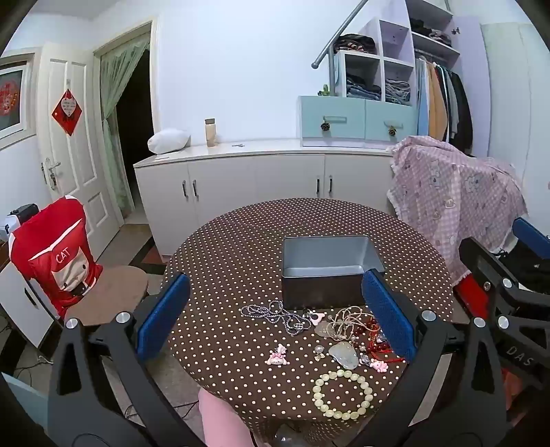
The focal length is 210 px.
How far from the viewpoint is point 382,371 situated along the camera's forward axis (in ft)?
0.565

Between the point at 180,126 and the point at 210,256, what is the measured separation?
1396 millimetres

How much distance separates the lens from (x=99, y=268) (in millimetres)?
685

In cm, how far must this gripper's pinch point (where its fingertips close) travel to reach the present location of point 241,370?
16.7

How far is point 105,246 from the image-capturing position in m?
1.521

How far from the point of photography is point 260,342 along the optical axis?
23.2 centimetres

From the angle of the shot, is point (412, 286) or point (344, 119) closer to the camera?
point (412, 286)

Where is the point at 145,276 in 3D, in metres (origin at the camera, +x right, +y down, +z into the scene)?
(-0.506, 0.247, 0.687)

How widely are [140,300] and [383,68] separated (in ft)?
5.236

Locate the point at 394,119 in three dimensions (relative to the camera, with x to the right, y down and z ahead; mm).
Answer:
(684, -541, 1004)

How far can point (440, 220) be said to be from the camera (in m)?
0.687

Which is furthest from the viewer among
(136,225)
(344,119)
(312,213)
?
(136,225)

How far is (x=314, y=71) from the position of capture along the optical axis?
120.4 cm

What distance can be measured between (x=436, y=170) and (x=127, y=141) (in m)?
2.693

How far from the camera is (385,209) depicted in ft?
3.781

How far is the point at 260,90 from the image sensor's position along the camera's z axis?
1.286 m

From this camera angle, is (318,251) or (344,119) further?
(344,119)

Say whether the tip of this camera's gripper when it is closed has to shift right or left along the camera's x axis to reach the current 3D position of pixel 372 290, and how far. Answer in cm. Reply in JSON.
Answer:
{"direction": "right", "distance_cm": 4.9}

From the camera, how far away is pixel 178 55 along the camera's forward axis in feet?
3.779

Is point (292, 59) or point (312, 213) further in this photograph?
point (292, 59)

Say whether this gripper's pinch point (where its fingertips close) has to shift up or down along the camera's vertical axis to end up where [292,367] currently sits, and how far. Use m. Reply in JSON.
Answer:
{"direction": "down", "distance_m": 0.145}

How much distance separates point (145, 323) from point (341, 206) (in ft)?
1.852

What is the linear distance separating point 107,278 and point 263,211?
73.7 centimetres

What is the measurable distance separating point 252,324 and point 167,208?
1.149 metres

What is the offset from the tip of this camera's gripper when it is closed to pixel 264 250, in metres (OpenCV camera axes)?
(-0.023, 0.038, 0.282)

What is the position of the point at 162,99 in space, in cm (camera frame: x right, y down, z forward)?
(-88.5, -88.3, 131.3)

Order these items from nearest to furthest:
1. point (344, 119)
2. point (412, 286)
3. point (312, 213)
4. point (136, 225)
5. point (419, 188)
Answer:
1. point (412, 286)
2. point (312, 213)
3. point (419, 188)
4. point (344, 119)
5. point (136, 225)
